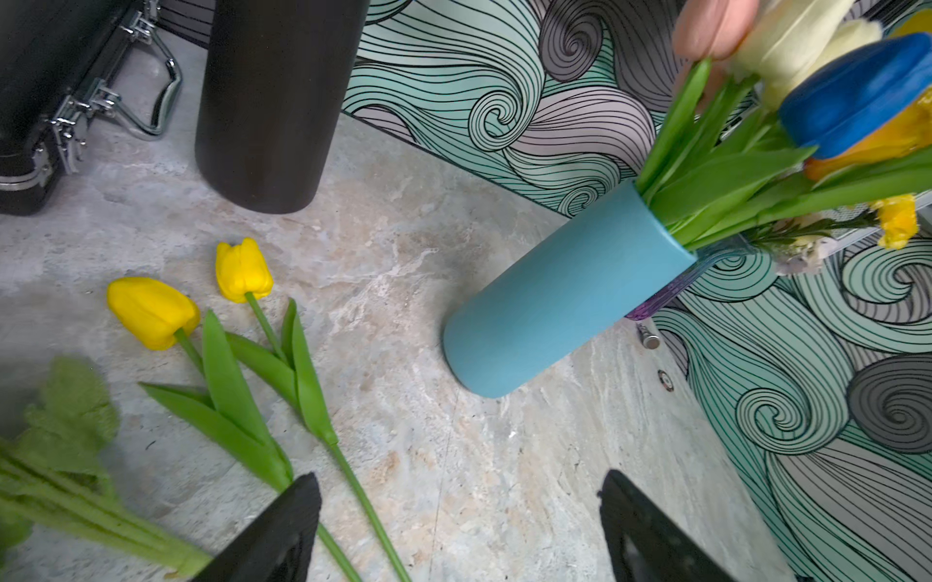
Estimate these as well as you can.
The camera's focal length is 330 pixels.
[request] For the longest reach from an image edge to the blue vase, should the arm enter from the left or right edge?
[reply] left
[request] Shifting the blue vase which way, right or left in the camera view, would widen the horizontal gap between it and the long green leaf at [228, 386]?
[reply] right
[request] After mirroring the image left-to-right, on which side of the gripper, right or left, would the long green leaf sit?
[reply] right
